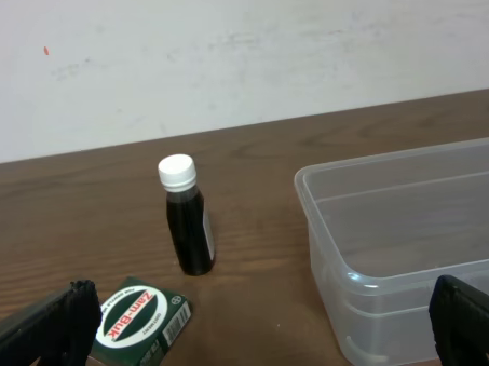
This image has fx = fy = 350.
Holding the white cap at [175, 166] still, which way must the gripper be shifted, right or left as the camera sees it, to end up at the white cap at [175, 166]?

left

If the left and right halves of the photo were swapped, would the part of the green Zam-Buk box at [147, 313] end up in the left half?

no

